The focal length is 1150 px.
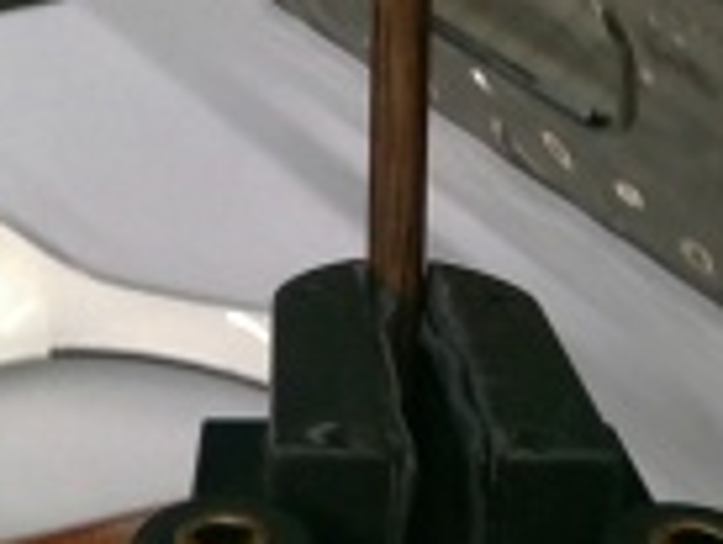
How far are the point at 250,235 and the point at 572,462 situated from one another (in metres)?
0.17

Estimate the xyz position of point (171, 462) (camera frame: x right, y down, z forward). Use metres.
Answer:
(-0.036, 0.036, 0.213)

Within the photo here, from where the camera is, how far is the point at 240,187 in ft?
0.81

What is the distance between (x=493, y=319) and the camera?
0.09 m

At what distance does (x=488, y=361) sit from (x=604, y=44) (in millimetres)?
106

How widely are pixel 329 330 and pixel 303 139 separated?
163 millimetres

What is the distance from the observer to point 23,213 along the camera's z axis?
0.26m

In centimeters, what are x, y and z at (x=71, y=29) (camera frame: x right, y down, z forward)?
(-7.4, -6.2, 28.6)

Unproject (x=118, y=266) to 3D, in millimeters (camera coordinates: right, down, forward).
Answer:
(-52, -1, 242)

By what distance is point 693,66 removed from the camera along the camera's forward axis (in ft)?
0.54

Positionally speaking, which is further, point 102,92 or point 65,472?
point 102,92

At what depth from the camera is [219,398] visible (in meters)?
0.22

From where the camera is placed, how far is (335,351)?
3.44 inches

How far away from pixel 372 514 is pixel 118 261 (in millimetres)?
177

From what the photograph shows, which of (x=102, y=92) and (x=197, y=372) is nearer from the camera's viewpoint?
(x=197, y=372)

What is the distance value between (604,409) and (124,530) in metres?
0.09

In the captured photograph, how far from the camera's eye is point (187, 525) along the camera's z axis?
70mm

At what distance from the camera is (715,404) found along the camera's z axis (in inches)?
7.85

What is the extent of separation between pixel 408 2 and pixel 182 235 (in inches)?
6.20

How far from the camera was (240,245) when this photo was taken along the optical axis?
9.37 inches
